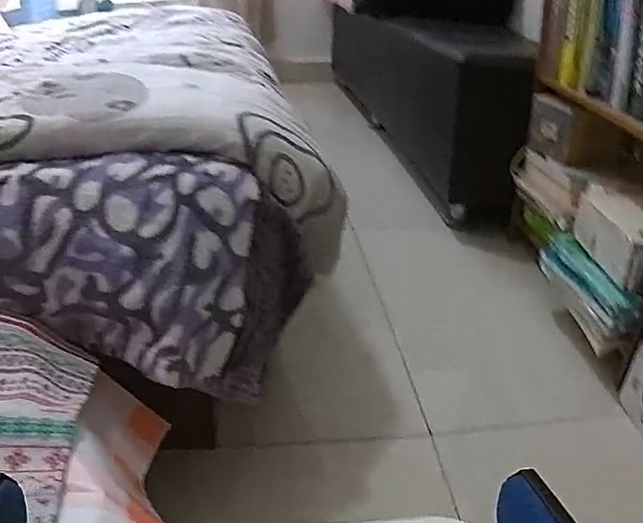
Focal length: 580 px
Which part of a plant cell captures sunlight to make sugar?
The chloroplast
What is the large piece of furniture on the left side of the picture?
A bed
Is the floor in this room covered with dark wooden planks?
No, the floor is made of light-coloured tiles.
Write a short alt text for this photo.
A bedroom with patterned bedding on the left and a crowded bookshelf on the right.
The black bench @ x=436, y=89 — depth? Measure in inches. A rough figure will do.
47 inches
